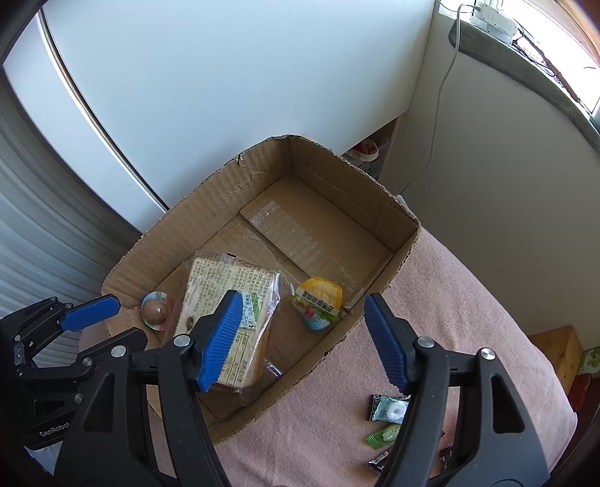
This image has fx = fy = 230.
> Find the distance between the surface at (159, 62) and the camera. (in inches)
About 4.7 inches.
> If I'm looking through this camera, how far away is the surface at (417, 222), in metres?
About 0.165 metres.
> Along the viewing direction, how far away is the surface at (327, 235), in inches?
About 9.0 inches.
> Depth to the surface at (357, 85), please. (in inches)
About 12.6 inches.
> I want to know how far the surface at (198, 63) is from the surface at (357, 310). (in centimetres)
About 24.7 centimetres.
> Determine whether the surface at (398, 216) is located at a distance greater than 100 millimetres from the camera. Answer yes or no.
Yes.
